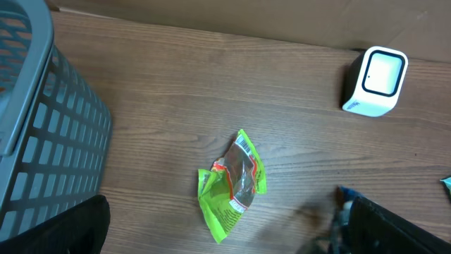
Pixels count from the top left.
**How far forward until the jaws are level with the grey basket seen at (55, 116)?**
roughly 0.180 m

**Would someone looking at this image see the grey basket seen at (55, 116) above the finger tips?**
yes

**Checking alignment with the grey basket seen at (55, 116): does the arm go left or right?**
left

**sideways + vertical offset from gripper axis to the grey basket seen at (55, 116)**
left by 0.207 m, then down by 0.036 m

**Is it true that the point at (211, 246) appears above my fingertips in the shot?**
no

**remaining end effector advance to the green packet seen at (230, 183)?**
roughly 0.252 m

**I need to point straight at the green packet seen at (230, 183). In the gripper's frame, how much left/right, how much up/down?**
right by 0.007 m, then down by 0.195 m

